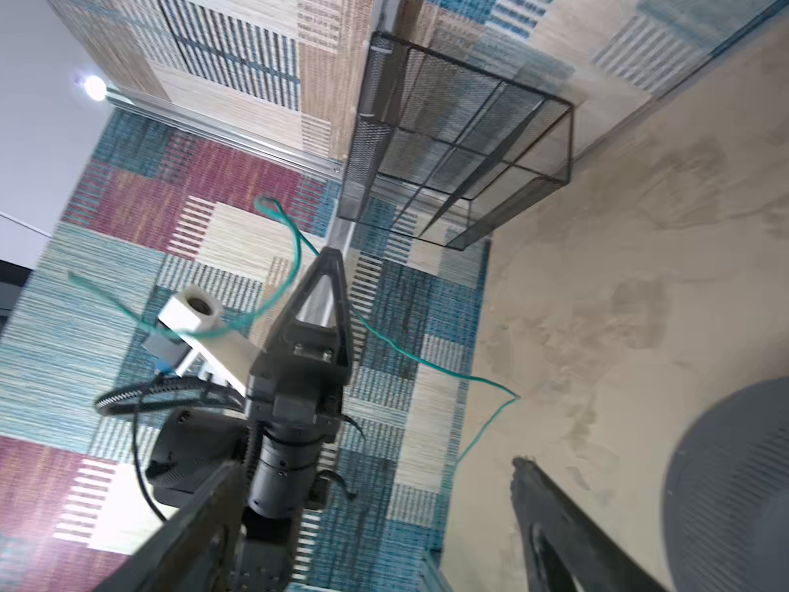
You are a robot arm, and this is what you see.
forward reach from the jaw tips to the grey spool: 3 inches
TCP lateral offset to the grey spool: right by 9 inches
